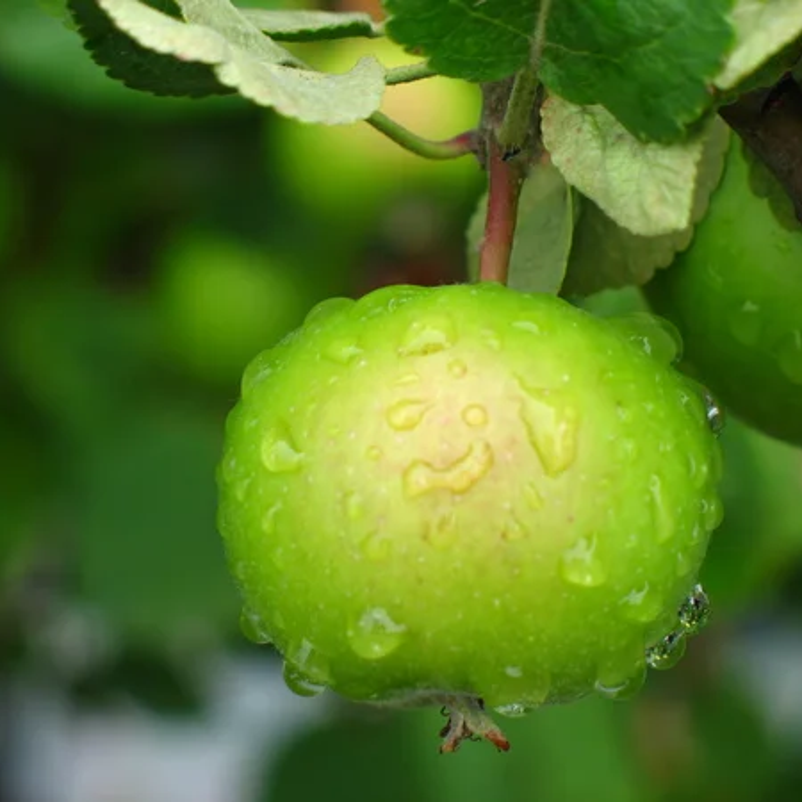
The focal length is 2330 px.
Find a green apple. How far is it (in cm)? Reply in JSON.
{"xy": [466, 498], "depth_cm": 28.2}
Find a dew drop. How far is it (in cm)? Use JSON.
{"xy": [450, 473], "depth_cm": 28.3}
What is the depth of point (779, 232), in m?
0.34
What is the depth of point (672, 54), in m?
0.27
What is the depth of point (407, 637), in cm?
28.6
